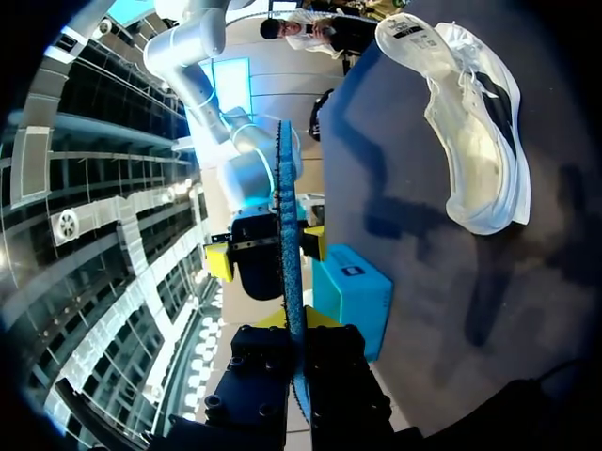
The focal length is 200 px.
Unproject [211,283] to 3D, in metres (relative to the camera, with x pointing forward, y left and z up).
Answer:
(6.735, 3.290, -1.981)

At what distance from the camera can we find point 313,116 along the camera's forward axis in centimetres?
159.1

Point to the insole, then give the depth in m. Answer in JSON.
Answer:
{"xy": [288, 254], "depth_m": 0.079}

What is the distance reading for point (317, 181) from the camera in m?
2.385

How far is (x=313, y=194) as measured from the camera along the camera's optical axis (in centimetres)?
231.7

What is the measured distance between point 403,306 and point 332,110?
30.52 inches

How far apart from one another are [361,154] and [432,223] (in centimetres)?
33.6

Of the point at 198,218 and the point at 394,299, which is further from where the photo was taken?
the point at 198,218

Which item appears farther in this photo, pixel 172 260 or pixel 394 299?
pixel 172 260

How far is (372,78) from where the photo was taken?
15.36 inches

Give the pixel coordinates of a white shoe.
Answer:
[475,123]

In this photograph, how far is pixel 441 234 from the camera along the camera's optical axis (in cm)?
27.8

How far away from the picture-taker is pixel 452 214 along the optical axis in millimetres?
142

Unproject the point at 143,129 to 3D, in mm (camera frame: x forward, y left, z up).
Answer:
(3550, 4152, 2695)

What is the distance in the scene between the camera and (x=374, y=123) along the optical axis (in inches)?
17.42

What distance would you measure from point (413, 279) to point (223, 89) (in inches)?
76.22

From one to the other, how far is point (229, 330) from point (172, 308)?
414.6cm

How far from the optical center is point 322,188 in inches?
95.06

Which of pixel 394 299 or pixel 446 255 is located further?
pixel 394 299
